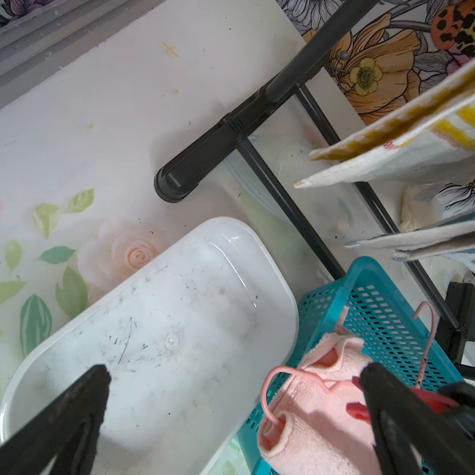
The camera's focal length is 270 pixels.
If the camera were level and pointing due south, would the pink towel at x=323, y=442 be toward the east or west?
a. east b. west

b

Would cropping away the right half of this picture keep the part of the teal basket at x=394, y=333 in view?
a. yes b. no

b

